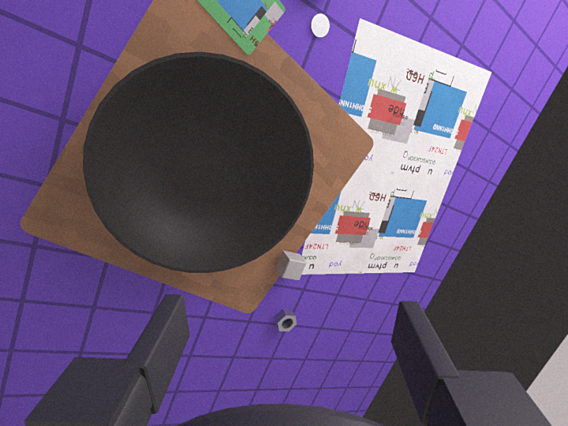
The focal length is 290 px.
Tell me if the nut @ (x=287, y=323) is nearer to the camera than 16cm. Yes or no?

no

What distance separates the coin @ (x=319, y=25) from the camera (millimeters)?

282mm or so.

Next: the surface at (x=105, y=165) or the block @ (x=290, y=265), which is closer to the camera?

The surface at (x=105, y=165) is closer to the camera.

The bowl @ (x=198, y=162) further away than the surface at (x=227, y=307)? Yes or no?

no

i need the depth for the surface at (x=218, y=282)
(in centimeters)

Roughly 34.7cm.

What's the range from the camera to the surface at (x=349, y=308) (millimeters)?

Close to 446mm.

